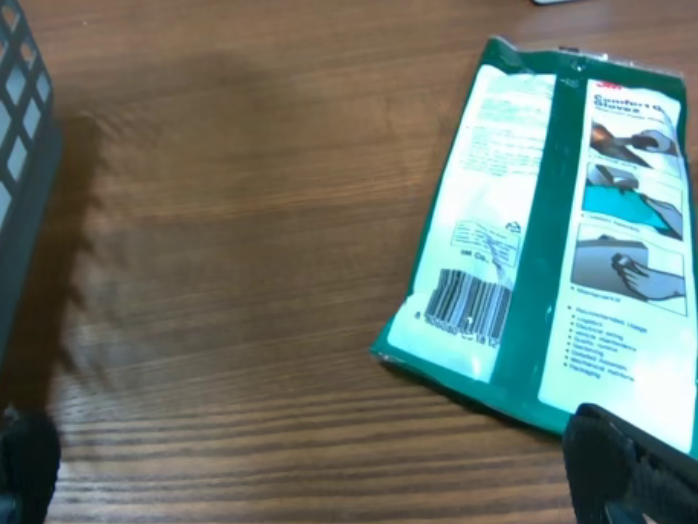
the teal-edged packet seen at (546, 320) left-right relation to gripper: Right
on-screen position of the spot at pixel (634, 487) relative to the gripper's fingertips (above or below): Below
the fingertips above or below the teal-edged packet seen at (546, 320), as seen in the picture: Below
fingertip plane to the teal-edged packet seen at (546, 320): 5 inches
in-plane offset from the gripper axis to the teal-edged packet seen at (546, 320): 4 inches right, then 2 inches down
